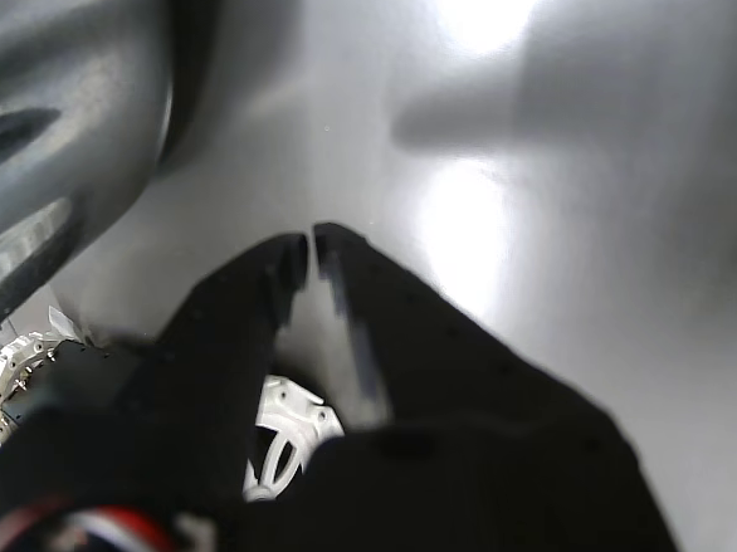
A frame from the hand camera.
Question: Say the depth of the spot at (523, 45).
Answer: 105 millimeters

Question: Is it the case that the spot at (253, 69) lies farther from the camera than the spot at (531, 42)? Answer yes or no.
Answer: yes

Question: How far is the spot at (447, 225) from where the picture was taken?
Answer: 144 millimeters

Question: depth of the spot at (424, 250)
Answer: 152 millimeters

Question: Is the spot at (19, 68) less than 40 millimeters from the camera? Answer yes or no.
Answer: no

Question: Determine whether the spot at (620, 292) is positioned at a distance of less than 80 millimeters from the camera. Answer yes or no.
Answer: no

